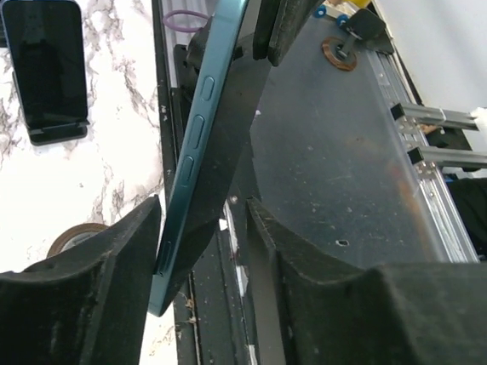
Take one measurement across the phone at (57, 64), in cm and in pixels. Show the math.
Actual span ≈ 7.1 cm
Opposite edges: (14, 73), (83, 60)
Span in the image = sqrt((83 - 14)^2 + (73 - 60)^2) = 70 px
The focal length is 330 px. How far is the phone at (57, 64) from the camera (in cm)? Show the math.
Depth = focal length * actual span / span in the image = 330 * 7.1 / 70 = 33.5 cm
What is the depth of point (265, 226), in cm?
10.7
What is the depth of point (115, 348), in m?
0.09
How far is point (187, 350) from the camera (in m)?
0.39
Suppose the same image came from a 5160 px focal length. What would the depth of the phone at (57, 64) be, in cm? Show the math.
Depth = focal length * actual span / span in the image = 5160 * 7.1 / 70 = 523.4 cm
